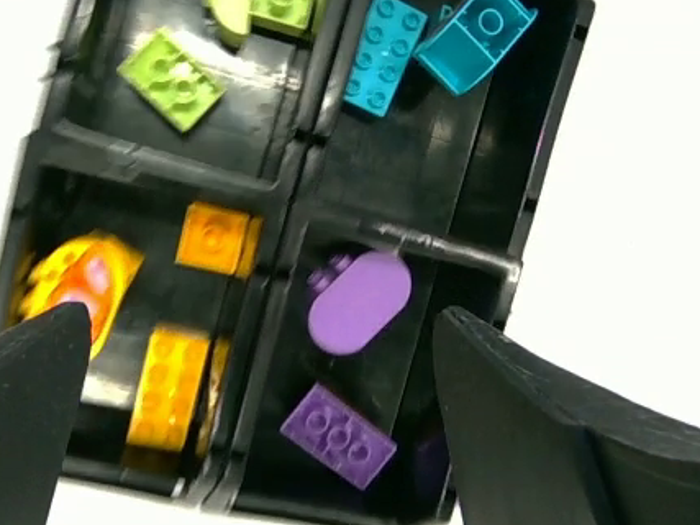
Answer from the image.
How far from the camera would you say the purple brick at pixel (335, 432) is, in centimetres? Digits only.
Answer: 37.2
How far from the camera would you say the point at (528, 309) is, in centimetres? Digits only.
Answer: 42.2
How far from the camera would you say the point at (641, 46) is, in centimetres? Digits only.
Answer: 42.4
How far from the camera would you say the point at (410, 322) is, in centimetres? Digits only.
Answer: 39.5
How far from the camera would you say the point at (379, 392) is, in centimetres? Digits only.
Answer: 39.6
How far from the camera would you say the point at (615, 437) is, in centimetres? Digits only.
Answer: 7.7
